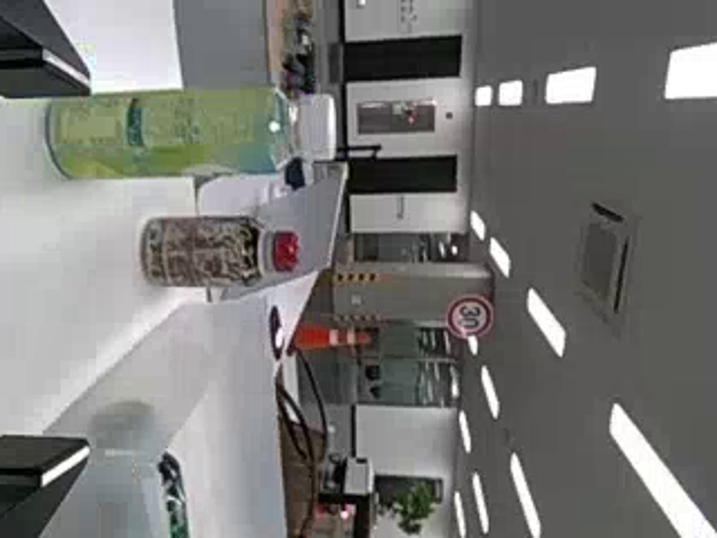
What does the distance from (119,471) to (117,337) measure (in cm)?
15.1

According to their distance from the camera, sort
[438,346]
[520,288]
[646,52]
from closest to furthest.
1. [646,52]
2. [520,288]
3. [438,346]

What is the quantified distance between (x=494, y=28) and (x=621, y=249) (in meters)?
6.34

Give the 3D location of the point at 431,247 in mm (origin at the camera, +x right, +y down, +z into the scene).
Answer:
(1664, -497, 11444)

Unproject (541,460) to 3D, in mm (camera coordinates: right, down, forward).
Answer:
(2016, 2133, 5540)

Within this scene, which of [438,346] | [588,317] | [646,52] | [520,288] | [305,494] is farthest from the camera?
[438,346]

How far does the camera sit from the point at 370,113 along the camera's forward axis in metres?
10.62

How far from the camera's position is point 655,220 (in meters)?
3.29

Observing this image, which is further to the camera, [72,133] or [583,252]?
[583,252]

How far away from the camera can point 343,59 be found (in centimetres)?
1034.0

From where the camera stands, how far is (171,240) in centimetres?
40.8

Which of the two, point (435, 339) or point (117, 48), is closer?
point (117, 48)

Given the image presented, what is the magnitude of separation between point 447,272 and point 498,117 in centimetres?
271.1

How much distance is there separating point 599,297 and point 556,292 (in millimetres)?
1095

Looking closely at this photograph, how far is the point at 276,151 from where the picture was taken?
0.29m

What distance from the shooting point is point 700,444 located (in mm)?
2833

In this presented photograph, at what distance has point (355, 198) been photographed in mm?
11246

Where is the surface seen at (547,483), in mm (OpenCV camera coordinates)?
(2001, 2280, 5303)

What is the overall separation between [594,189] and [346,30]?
7.68m

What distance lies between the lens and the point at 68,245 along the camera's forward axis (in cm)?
31.6

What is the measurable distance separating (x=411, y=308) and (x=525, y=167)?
3201 mm

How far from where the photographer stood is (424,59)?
33.481 ft

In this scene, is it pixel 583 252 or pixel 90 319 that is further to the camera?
pixel 583 252
